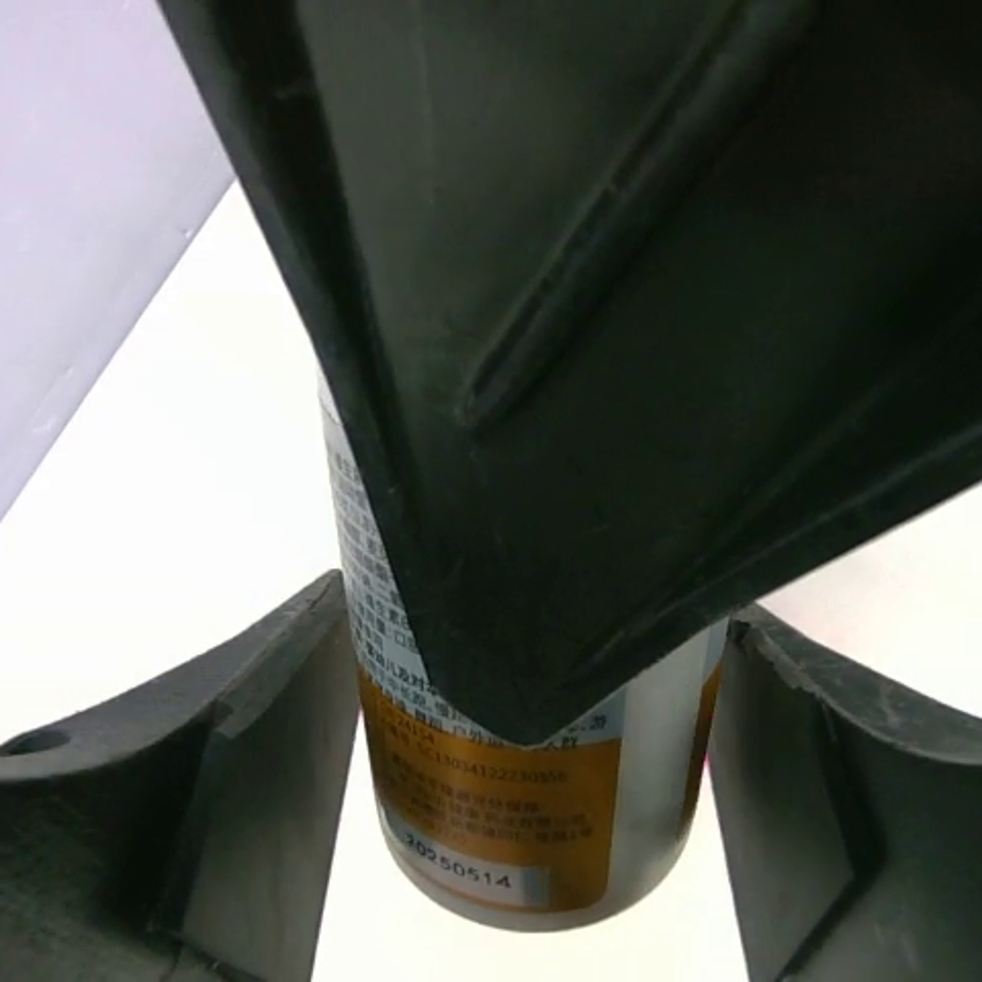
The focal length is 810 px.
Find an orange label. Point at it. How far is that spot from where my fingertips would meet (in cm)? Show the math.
Where the fingertips would meet: at (527, 594), depth ≈ 14.9 cm
Orange label: at (506, 823), depth ≈ 9.9 cm
Forward = object depth - fingertip depth = 9.9 - 14.9 = -5.0 cm
Right of the fingertips ≈ -0.2 cm
Down from the fingertips ≈ 2.2 cm
Total distance = sqrt(forward^2 + right^2 + down^2) = sqrt((-5.0)^2 + (-0.2)^2 + 2.2^2) = 5.5 cm
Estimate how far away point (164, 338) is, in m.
0.517
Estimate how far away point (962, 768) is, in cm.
5.7
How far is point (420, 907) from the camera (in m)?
0.370
